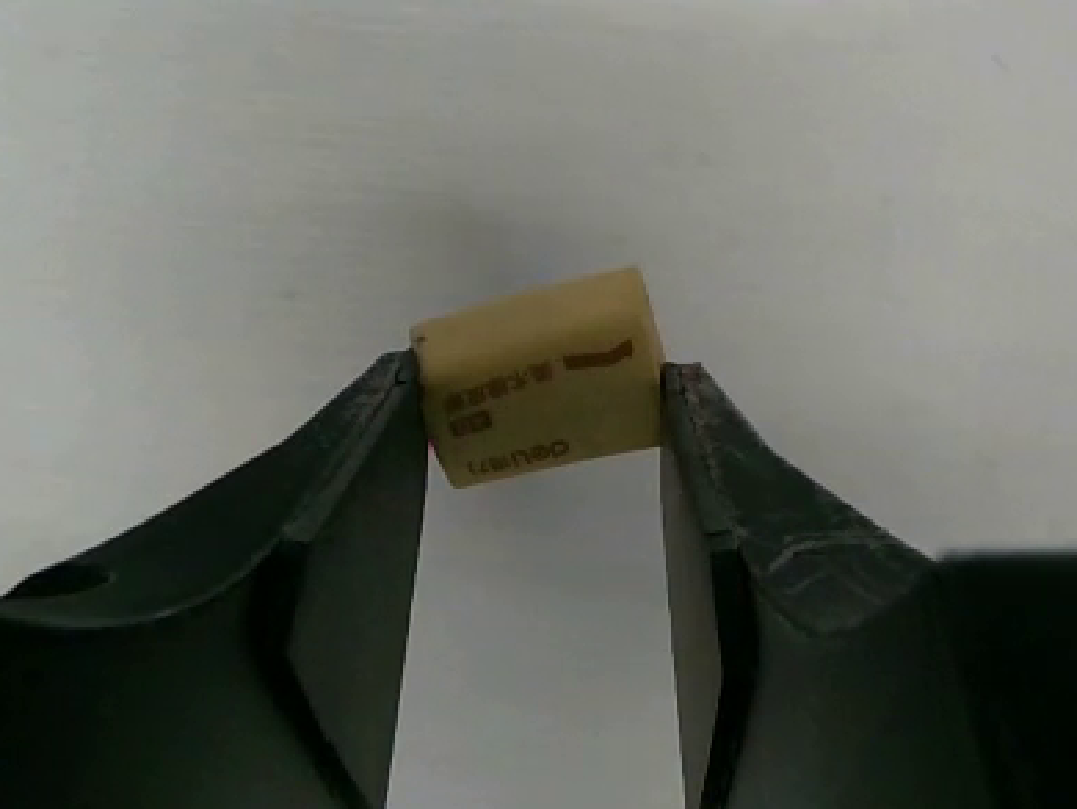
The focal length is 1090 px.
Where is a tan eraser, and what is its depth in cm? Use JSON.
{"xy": [539, 376], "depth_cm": 13.5}
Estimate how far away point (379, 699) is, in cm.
11.4
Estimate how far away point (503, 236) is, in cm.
24.1
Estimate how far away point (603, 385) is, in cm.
13.6
